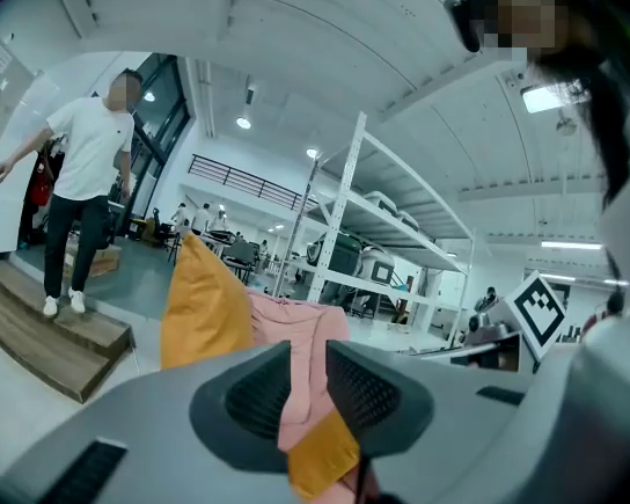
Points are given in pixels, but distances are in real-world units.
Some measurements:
Say how far the spot at pixel (438, 270) is from the spot at pixel (180, 129). Use a full sentence.
The spot at pixel (438, 270) and the spot at pixel (180, 129) sit about 683 centimetres from each other.
Range to the spot at pixel (359, 187)? Use a full sentence.
The distance between the camera and the spot at pixel (359, 187) comes out to 152 centimetres.
Quick one: the spot at pixel (447, 139) or the spot at pixel (180, 129), which is farther out from the camera? Use a full sentence.
Of the spot at pixel (180, 129) and the spot at pixel (447, 139), the camera is farther from the spot at pixel (180, 129).
How much distance separates the camera from the spot at pixel (161, 150)? Use a full sentence.
The depth of the spot at pixel (161, 150) is 327 centimetres.
If I'm looking through this camera, how far away is the spot at pixel (436, 240)? Use a full sentence.
Seen from the camera, the spot at pixel (436, 240) lies at a depth of 210 centimetres.
I'm trying to figure out if the spot at pixel (438, 270) or the spot at pixel (196, 344) is closer to the camera. Which? Use a full sentence.
In the comparison between the spot at pixel (438, 270) and the spot at pixel (196, 344), the closer to the camera is the spot at pixel (196, 344).
